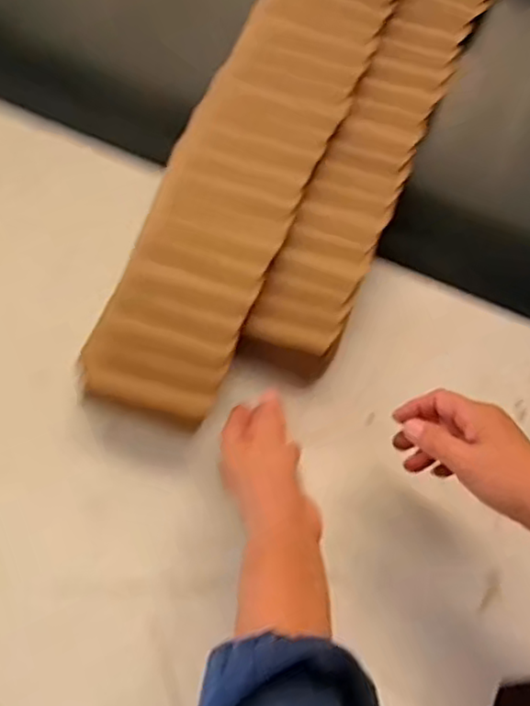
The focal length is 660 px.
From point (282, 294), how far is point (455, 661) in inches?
13.67

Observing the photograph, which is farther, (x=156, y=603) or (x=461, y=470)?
(x=156, y=603)

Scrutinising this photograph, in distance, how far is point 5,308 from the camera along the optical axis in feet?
2.058

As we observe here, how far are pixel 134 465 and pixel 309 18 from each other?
0.466 meters

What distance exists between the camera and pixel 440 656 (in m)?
0.584

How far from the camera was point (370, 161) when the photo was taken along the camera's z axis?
2.023 ft

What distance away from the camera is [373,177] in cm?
61.6

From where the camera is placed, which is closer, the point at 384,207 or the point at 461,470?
the point at 461,470

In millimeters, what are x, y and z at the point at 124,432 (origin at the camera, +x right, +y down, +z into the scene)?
(-123, 69, 603)

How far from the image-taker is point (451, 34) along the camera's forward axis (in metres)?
0.650

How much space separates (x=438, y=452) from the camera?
1.603 feet

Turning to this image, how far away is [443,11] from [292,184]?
0.259 meters

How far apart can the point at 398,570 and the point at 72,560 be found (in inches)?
11.32

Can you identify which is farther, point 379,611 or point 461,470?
point 379,611

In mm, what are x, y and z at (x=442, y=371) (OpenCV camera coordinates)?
(170, 16, 627)

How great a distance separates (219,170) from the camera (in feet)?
1.969

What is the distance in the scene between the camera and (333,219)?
23.88 inches

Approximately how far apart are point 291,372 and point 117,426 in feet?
0.533

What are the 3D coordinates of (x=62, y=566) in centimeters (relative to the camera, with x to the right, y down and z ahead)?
(-17.6, 18.6, 61.2)

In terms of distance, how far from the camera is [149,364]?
576 millimetres

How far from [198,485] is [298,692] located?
223 mm
